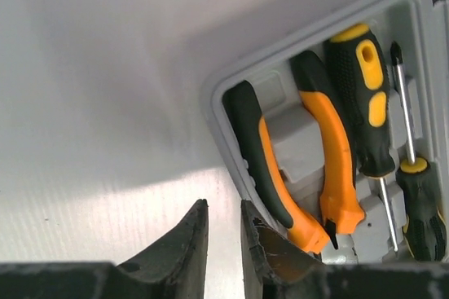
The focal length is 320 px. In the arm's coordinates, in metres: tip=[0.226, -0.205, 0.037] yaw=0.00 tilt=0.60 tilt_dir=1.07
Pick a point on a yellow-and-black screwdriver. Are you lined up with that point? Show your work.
Yellow-and-black screwdriver: at (424, 230)
Going straight down, the gripper lands at: (208, 185)
Offset right in the picture ~ 0.136 m
Offset up in the picture ~ -0.042 m
Picture right, in the arm's axes = (cos(yaw), sin(yaw)) = (cos(0.00), sin(0.00)) = (1.000, 0.000)
Picture up, in the arm's axes = (-sin(yaw), cos(yaw)) = (0.000, 1.000)
Move = offset right * picture right + offset up * picture up = 0.136 * (1.000, 0.000) + (-0.042) * (0.000, 1.000) = (0.136, -0.042) m
New position = tip + move = (0.226, -0.205) + (0.136, -0.042) = (0.362, -0.247) m
Distance to move = sqrt(0.136**2 + (-0.042)**2) = 0.142 m
Lined up (within 0.02 m)? 0.142 >= 0.02, so no
